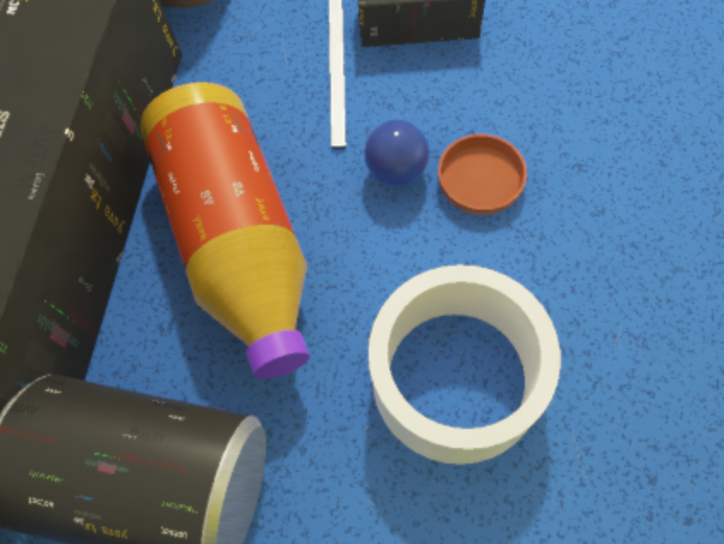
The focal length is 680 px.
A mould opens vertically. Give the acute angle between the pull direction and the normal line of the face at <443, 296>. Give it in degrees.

90°.

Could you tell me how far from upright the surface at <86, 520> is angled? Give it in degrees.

46°.

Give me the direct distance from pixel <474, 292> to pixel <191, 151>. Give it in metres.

0.170m.

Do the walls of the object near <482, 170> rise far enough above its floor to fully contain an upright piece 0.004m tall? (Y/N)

Y.

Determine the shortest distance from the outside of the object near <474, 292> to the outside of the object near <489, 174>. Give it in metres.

0.055m.

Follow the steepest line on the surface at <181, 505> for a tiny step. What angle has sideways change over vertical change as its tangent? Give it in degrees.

73°.

